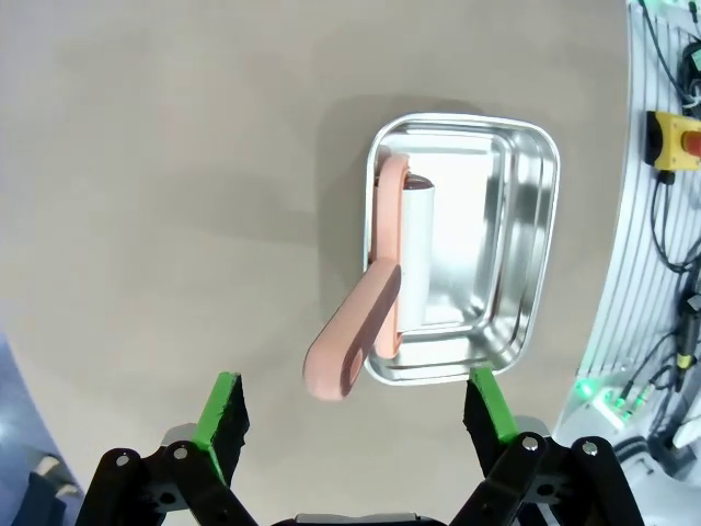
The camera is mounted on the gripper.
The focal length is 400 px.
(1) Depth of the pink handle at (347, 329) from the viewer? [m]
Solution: 0.161
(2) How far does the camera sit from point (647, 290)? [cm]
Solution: 52.8
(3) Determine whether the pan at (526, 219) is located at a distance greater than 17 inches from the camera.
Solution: No.
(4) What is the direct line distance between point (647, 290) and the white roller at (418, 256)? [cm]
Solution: 52.9
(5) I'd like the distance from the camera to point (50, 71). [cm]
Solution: 21.5
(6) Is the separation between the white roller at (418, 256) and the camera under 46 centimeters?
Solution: Yes.
